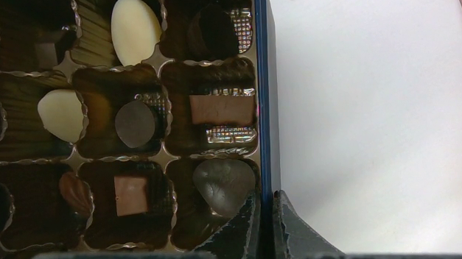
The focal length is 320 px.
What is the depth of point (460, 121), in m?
0.28
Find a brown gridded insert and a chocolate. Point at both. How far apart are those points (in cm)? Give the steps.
Brown gridded insert: pixel (19, 221), depth ~ 17.0 cm
Chocolate: pixel (214, 109), depth ~ 17.3 cm
Difference in the image plane ~ 12.1 cm
Depth difference = 17.3 - 17.0 = 0.3 cm
Distance = sqrt(difference in the image plane**2 + depth difference**2) = sqrt(12.1**2 + 0.3**2) = 12.1 cm
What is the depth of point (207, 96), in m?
0.17
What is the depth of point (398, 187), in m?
0.27
